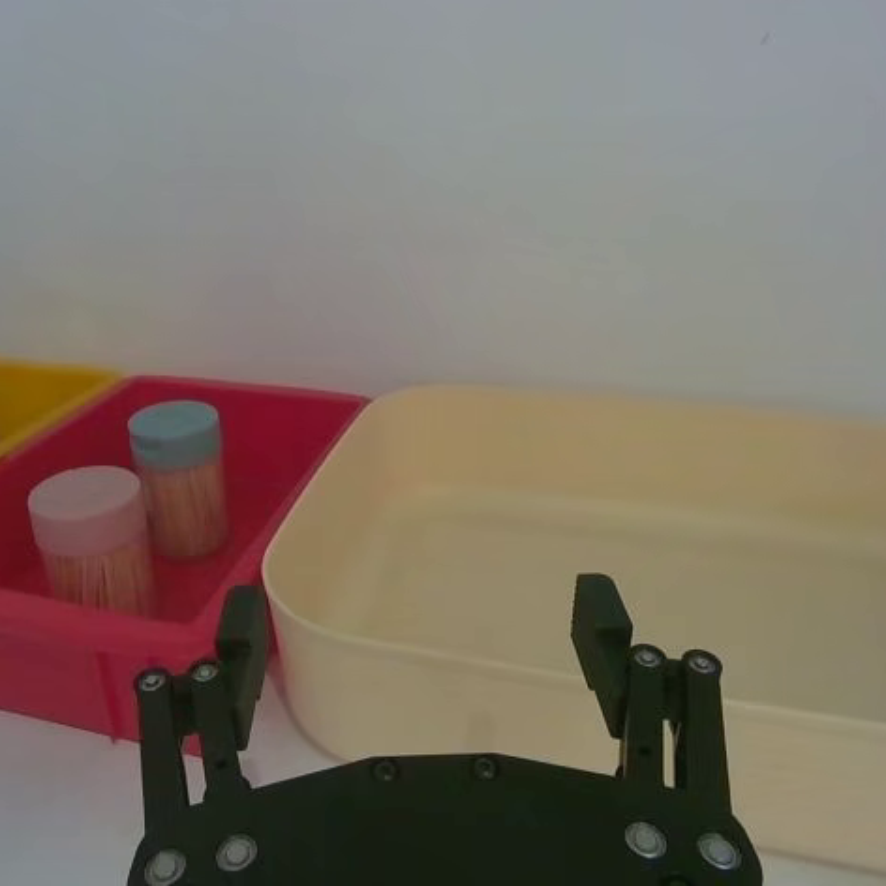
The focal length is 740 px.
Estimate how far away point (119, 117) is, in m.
0.518
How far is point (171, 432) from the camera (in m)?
0.400
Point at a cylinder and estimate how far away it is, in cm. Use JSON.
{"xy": [173, 434], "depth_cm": 39.8}
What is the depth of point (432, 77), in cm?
46.4
